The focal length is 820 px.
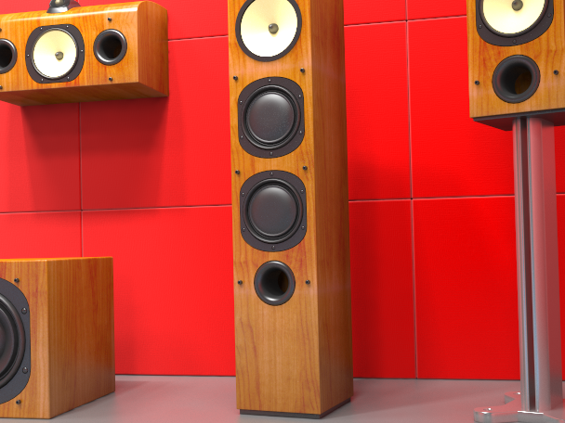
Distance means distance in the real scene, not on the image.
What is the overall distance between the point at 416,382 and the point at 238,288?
649 millimetres

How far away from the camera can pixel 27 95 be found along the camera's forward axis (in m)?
2.39

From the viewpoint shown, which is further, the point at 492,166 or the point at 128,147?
the point at 128,147

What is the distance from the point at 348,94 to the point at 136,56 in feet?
1.96

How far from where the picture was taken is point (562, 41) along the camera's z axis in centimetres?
165

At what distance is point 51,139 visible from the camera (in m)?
2.55

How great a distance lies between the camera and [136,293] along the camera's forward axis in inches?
97.1

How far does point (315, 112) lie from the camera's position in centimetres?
182

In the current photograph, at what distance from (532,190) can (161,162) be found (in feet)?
3.80

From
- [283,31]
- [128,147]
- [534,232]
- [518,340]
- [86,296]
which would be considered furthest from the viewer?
[128,147]

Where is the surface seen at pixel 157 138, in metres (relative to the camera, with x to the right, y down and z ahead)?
(-0.37, -0.22, 2.47)

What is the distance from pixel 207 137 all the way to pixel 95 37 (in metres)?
0.42

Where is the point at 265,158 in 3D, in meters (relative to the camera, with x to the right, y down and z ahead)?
(-0.04, -0.12, 1.93)

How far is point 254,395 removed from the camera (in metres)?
1.84

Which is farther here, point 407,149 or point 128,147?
point 128,147

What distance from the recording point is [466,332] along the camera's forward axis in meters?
2.24

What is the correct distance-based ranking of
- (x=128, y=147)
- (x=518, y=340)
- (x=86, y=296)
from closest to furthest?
(x=86, y=296), (x=518, y=340), (x=128, y=147)

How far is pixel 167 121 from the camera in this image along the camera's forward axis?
246 cm

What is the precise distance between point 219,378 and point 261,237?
0.69 metres

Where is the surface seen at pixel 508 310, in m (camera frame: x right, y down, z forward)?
(0.61, 0.27, 2.22)

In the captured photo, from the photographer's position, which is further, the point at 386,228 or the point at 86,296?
the point at 386,228

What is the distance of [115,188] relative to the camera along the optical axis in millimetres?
2494

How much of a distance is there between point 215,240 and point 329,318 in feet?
2.17
